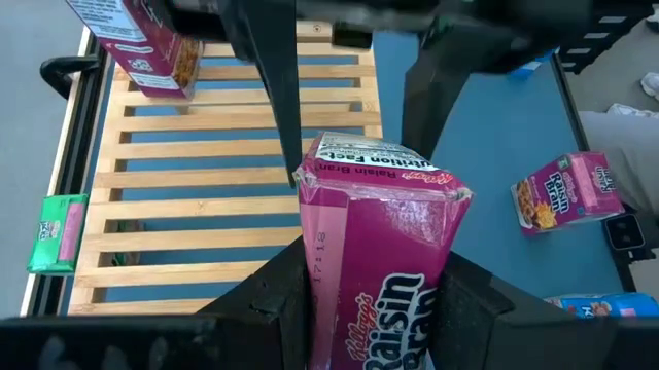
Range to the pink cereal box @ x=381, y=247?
Roughly 7 centimeters
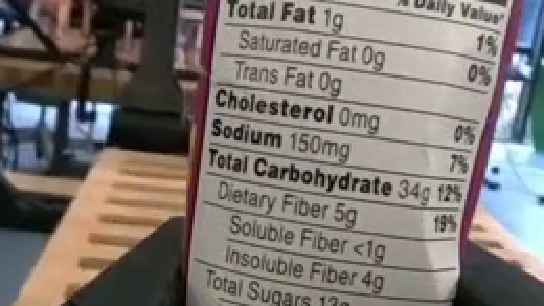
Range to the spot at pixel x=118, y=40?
Roughly 182 centimeters
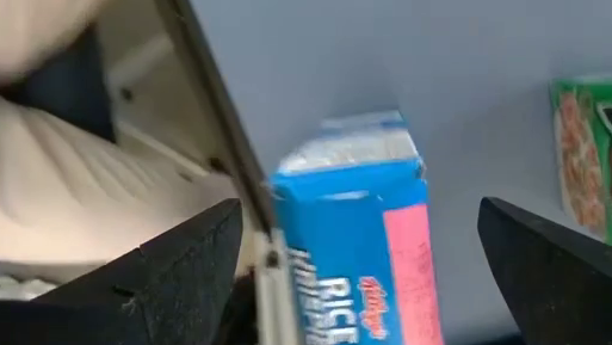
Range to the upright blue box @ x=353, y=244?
Roughly 11 centimeters
